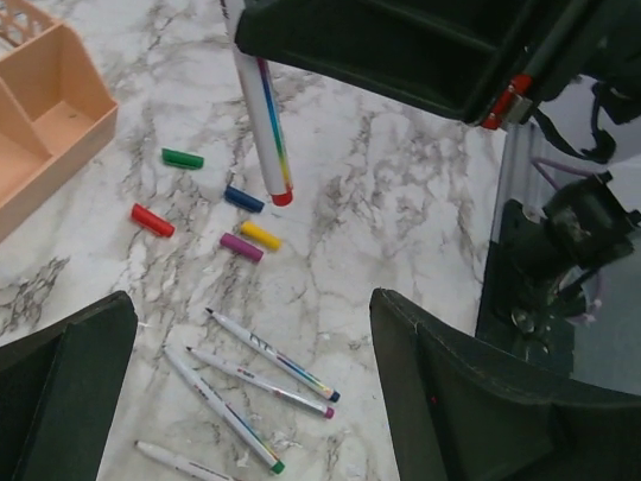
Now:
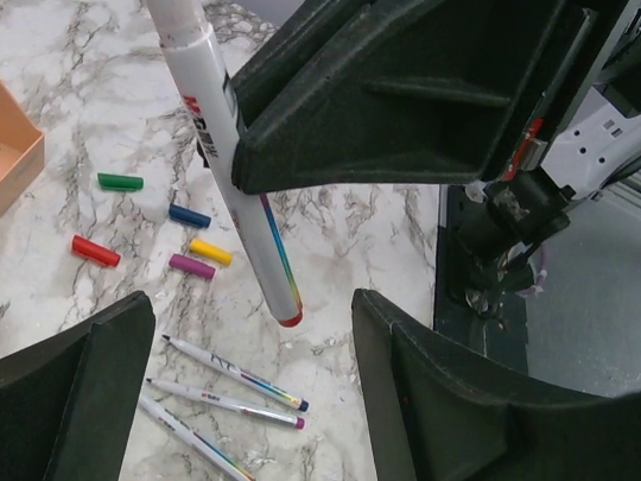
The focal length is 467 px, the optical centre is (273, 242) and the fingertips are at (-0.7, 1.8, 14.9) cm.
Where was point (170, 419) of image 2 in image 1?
[205, 388]
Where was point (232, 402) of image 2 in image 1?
[265, 381]
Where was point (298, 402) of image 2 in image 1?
[330, 392]
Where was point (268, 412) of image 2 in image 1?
[300, 397]
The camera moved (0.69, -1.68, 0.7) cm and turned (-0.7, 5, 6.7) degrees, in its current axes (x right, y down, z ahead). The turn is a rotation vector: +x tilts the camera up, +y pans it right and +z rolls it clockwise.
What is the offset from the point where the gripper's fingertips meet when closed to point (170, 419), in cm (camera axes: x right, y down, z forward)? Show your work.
Same point in image 1: (205, 388)
Lens distortion: small
With the camera's turn undone = (205, 388) rotated by (0.7, -5, -6.7) degrees = (181, 393)
Disparity in y = 393 - 419 = -26 px
Pixels from centre = 393 - 242 = 151 px
Depth = (focal length * move down - pixels from centre * move ahead) / disparity = (467 * (-1.68) - 151 * 0.7) / (-26) = (-784.56 - 105.7) / (-26) = -890.26 / (-26) = 34.2 cm
Right of the camera ~ -7.7 cm
Down from the camera ~ 13.1 cm
From the fingertips = (right, down, depth) - fingertips = (-7.7, 13.1, 34.2) - (-0.7, 1.8, 14.9) = (-7.0, 11.3, 19.3) cm
Between the fingers? no
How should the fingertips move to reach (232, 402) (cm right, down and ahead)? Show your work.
Same point in image 1: (265, 381)
Lens distortion: small
With the camera's turn undone = (265, 381) rotated by (0.7, -5, -6.7) degrees = (240, 378)
Disparity in y = 378 - 402 = -24 px
Pixels from centre = 378 - 242 = 136 px
Depth = (focal length * move down - pixels from centre * move ahead) / disparity = (467 * (-1.68) - 136 * 0.7) / (-24) = (-784.56 - 95.2) / (-24) = -879.76 / (-24) = 36.7 cm
Right of the camera = (x - centre x) * depth / focal length = (232 - 273) * 36.7 / 467 = -3.2 cm
Down from the camera = (y - centre y) * depth / focal length = (402 - 242) * 36.7 / 467 = 12.6 cm
From the fingertips = (right, down, depth) - fingertips = (-3.2, 12.6, 36.7) - (-0.7, 1.8, 14.9) = (-2.5, 10.8, 21.8) cm
Between the fingers? no
